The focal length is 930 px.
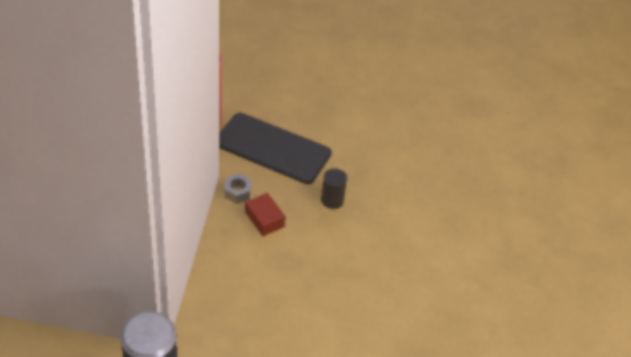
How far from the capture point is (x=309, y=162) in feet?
4.01

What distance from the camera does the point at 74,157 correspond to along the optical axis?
81.8 cm

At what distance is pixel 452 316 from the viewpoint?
1.09 metres

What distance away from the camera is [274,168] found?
1.21 m

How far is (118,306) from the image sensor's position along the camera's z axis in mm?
983

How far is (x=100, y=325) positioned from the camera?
101.6 centimetres

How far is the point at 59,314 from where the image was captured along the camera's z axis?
3.328ft
